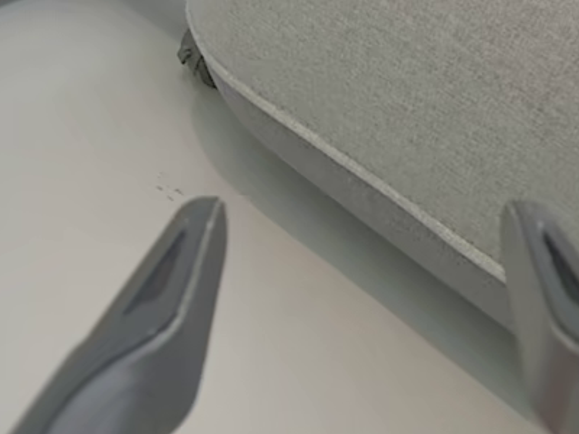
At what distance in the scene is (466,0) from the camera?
0.29 m

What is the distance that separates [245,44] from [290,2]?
0.180 feet

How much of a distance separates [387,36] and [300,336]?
8.43 inches

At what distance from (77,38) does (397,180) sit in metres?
0.36

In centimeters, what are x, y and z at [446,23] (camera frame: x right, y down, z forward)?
(7.0, -8.6, 30.6)

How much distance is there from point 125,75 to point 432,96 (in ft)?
1.11

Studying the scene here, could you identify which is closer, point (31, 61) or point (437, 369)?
point (437, 369)

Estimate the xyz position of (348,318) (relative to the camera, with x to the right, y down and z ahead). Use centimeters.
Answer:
(4.1, 6.8, 47.8)

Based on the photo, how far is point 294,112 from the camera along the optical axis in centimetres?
41.4

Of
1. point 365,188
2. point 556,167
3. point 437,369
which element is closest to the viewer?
point 556,167

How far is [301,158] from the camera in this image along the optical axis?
0.45 meters

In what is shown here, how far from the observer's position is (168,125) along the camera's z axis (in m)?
0.57

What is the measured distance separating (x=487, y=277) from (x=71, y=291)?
261 millimetres

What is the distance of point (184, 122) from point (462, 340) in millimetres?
273

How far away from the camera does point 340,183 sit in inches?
17.01

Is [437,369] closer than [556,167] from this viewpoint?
No

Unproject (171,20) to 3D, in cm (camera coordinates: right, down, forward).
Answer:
(-10.6, -18.0, 64.9)

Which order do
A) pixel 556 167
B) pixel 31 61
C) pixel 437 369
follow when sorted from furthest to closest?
pixel 31 61 → pixel 437 369 → pixel 556 167

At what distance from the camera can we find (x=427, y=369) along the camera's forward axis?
0.46 meters

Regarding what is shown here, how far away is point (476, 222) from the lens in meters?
0.36

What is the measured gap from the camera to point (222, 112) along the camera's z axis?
0.58m

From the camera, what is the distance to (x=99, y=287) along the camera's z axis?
1.543 feet
